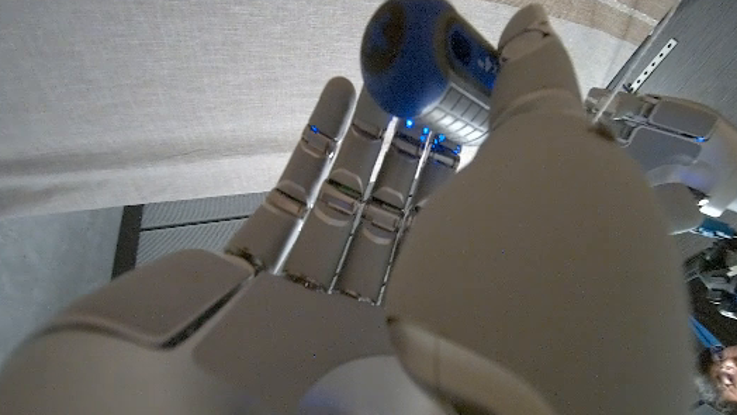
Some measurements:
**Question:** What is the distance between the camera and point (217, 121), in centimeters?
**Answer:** Close to 61.2 cm.

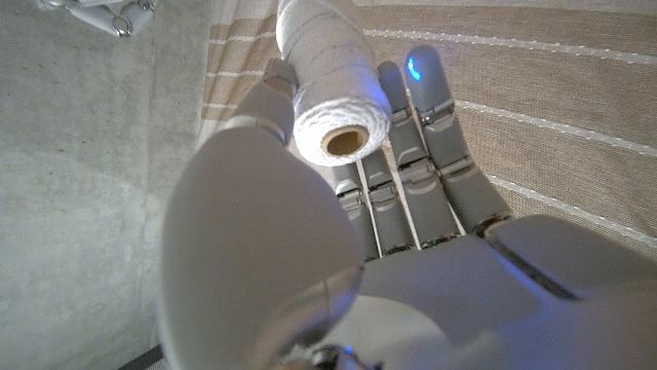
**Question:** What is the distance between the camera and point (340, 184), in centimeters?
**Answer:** Close to 13.8 cm.

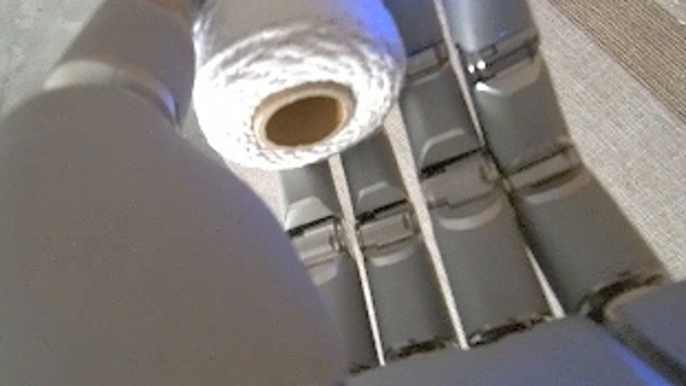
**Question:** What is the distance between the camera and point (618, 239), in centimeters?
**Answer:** Close to 9.9 cm.

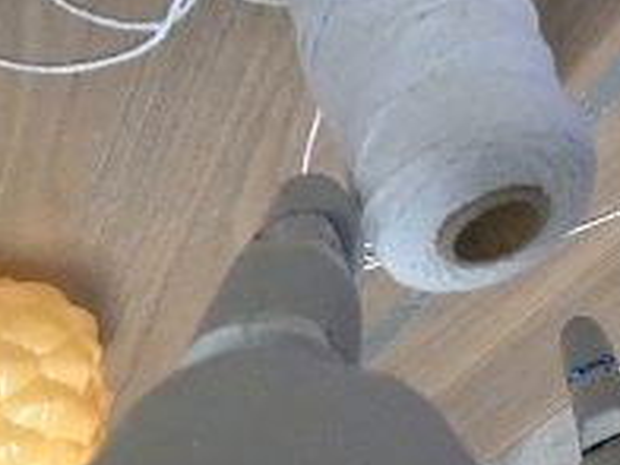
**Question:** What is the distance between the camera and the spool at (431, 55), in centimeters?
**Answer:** Close to 13.7 cm.

